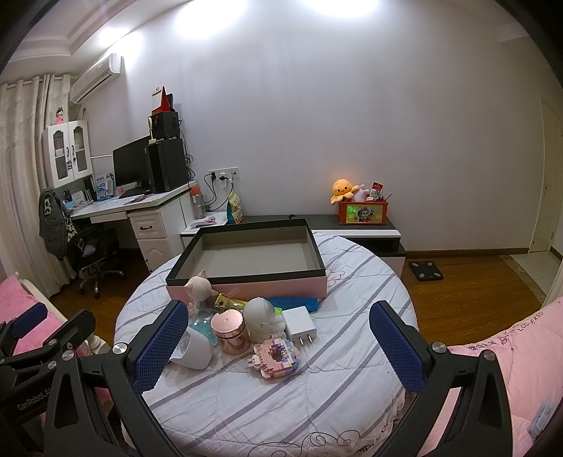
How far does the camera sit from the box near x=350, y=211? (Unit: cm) 133.4 cm.
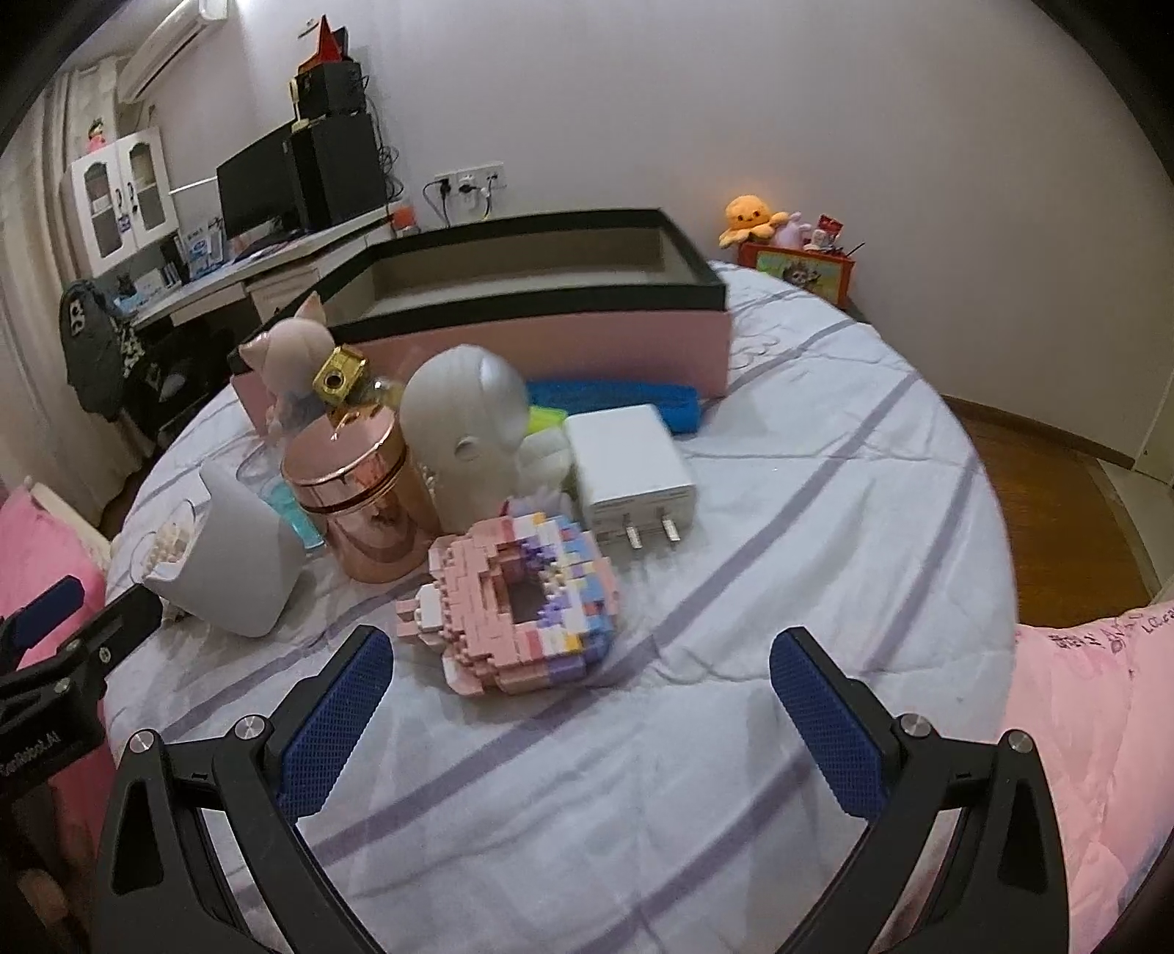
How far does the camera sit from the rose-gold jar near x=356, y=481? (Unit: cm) 12.5 cm.
